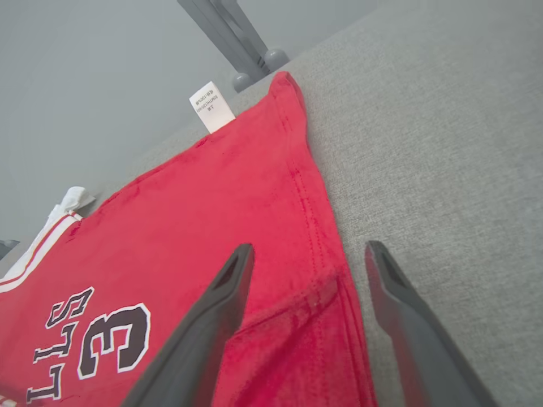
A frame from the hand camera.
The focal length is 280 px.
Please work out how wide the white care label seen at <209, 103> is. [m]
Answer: 0.025 metres.
